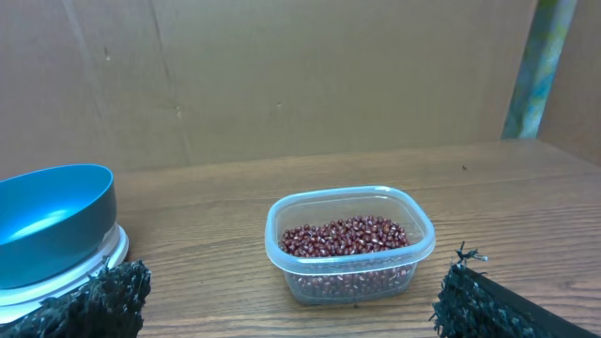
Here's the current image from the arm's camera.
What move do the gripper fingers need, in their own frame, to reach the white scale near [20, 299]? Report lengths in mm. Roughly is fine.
Left by 265 mm / down by 163 mm / forward by 136 mm.
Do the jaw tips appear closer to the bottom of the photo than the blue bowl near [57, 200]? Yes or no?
Yes.
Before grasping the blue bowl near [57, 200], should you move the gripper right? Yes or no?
No.
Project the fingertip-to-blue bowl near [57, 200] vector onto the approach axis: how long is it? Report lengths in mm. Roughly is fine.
264 mm.
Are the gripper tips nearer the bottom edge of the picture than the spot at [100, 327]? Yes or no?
No.
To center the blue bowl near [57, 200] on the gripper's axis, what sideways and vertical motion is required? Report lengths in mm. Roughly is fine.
Left by 312 mm / down by 130 mm.
